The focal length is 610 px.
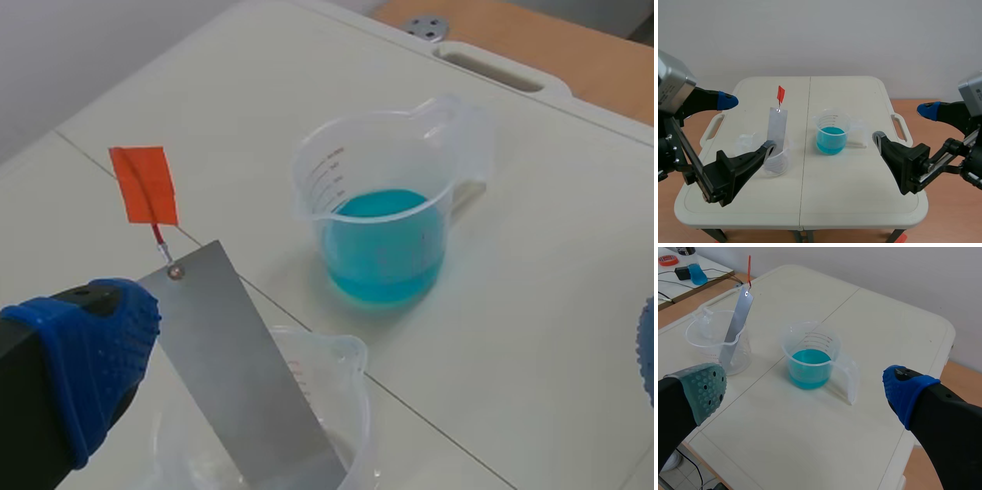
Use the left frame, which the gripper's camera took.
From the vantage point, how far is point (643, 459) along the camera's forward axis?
289 mm

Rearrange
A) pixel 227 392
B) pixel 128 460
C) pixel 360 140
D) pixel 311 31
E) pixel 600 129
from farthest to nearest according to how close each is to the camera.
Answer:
pixel 311 31, pixel 600 129, pixel 360 140, pixel 128 460, pixel 227 392

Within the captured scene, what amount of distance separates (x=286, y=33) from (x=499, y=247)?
0.326 meters

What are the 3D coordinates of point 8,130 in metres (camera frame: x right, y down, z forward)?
(-0.342, -0.122, 0.671)

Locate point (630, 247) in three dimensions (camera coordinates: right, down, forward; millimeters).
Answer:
(186, 1, 370)

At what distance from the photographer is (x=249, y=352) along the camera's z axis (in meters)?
0.279

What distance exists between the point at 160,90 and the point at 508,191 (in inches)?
13.22

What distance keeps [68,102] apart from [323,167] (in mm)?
451

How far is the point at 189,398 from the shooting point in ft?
0.900

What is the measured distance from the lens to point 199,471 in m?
0.270

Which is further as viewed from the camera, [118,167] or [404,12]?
[404,12]

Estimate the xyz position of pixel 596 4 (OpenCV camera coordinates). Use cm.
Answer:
(72.0, -64.2, 165.6)

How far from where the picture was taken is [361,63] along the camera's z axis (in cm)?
54.5

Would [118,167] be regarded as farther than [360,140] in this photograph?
No

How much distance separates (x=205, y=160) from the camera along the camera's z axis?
50.2cm

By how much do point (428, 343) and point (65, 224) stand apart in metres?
0.303

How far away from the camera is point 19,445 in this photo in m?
0.081

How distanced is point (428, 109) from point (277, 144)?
165 millimetres

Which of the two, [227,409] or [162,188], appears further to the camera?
[227,409]

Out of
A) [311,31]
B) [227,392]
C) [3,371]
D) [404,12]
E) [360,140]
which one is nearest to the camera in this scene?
[3,371]

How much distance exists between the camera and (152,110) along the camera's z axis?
0.559 meters

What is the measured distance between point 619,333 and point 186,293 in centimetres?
23.6

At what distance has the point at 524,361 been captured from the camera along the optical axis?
13.21 inches
